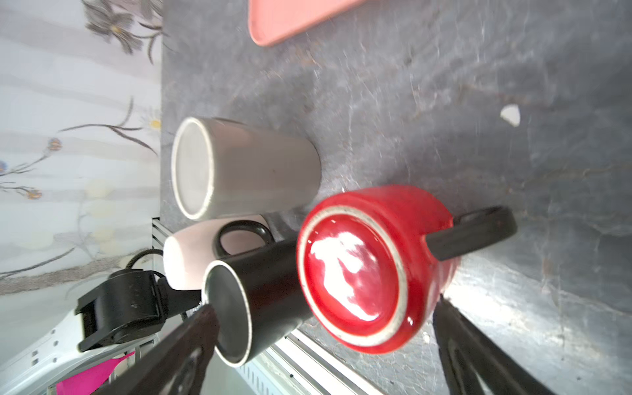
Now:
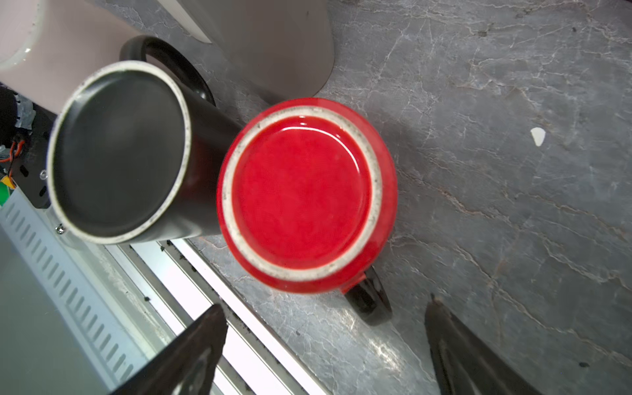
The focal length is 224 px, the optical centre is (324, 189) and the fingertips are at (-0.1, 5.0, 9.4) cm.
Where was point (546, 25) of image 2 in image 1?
[460, 11]
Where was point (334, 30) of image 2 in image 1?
[309, 135]
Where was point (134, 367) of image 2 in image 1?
out of view
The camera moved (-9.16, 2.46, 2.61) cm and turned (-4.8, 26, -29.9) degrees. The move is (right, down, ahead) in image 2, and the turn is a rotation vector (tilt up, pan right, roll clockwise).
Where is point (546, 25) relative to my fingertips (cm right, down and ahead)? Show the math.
Same point in image 1: (460, 11)
Lens distortion: small
Without the rotation = (460, 11) rotated by (4.8, -26, 29.9) degrees = (412, 77)
Disparity in x = 412 - 546 = -134 px
Pixels from centre = 412 - 324 = 88 px
Depth = (focal length · move right - pixels from centre · move ahead) / disparity = (224 · (-9.16) - 88 · 2.61) / (-134) = (-2051.84 - 229.68) / (-134) = -2281.52 / (-134) = 17.0 cm
Right of the camera ≈ 17.0 cm
Down from the camera ≈ -11.8 cm
From the fingertips = (right, down, depth) - fingertips = (17.0, -11.8, 17.0) - (-0.1, 5.0, 9.4) = (17.1, -16.8, 7.6) cm
Between the fingers? no
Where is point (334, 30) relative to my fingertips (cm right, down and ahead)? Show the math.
Same point in image 1: (309, 135)
Lens distortion: small
Without the rotation = (309, 135) rotated by (4.8, -26, 29.9) degrees = (240, 79)
Disparity in x = 240 - 334 = -94 px
Pixels from centre = 240 - 324 = -84 px
Depth = (focal length · move right - pixels from centre · move ahead) / disparity = (224 · (-9.16) - (-84) · 2.61) / (-94) = (-2051.84 - (-219.24)) / (-94) = -1832.6 / (-94) = 19.5 cm
Right of the camera ≈ 0.9 cm
Down from the camera ≈ -13.0 cm
From the fingertips = (right, down, depth) - fingertips = (0.9, -13.0, 19.5) - (-0.1, 5.0, 9.4) = (1.0, -18.0, 10.1) cm
Between the fingers? no
